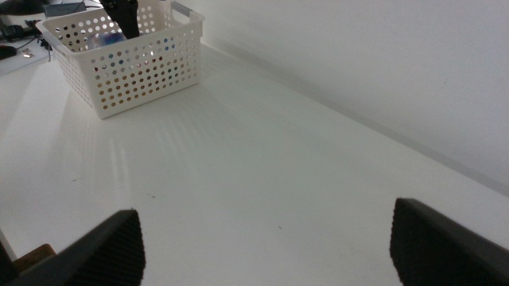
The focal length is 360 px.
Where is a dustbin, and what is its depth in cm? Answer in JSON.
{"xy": [136, 64], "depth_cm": 66.0}
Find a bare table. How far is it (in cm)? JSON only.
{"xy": [262, 159], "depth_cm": 58.8}
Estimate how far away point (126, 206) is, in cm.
50.8
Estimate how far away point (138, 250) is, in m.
0.120
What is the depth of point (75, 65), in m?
0.594
